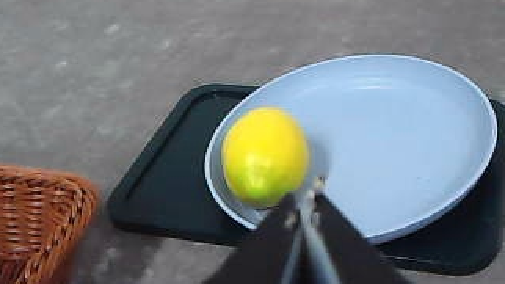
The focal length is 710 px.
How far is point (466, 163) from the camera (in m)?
0.456
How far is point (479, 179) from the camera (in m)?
0.461
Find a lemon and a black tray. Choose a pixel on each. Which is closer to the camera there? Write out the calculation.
Lemon: pixel (265, 148), depth ≈ 44.0 cm
Black tray: pixel (160, 198), depth ≈ 49.4 cm
Depths: 44.0 < 49.4
Answer: lemon
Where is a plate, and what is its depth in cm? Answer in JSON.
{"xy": [402, 131], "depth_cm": 50.4}
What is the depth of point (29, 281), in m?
0.373
